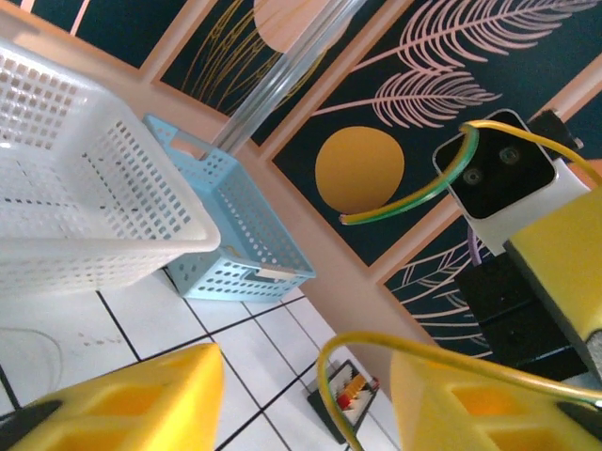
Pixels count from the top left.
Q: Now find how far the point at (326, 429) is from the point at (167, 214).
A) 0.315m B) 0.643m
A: A) 0.315m
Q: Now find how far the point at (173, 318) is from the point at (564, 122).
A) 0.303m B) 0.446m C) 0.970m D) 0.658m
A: D) 0.658m
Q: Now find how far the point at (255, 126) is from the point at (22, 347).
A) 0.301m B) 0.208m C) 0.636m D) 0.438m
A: C) 0.636m
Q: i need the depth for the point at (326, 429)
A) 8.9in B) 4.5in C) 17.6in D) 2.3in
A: C) 17.6in
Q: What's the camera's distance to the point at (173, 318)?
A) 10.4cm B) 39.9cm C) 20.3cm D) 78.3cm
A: B) 39.9cm
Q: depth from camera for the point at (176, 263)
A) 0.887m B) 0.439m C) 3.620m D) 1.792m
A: B) 0.439m
